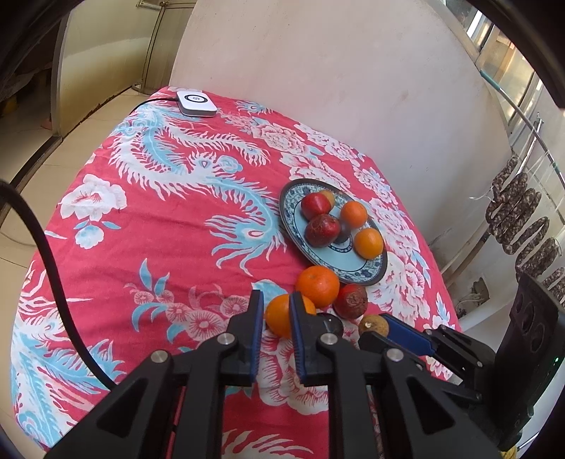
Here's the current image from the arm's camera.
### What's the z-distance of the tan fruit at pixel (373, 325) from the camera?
approx. 0.138 metres

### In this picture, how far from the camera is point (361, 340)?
approx. 0.133 metres

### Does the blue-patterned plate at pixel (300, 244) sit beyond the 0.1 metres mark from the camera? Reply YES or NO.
YES

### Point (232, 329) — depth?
approx. 0.086 metres

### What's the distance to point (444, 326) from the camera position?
approx. 0.139 metres

